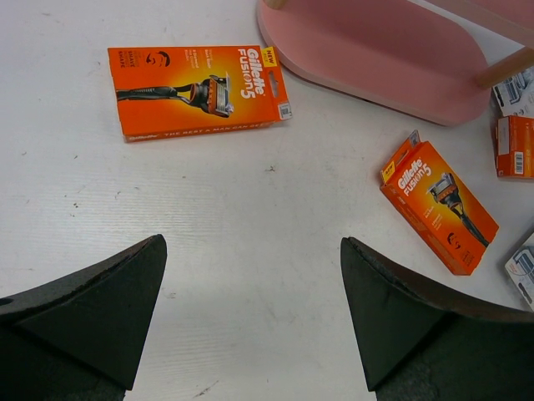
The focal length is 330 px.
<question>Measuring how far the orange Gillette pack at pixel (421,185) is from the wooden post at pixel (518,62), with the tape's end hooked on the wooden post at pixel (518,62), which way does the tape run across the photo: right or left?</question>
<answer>left</answer>
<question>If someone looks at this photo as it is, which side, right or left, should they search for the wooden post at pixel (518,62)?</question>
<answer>right</answer>
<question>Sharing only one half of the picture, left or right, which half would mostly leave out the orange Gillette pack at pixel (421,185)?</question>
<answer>left</answer>
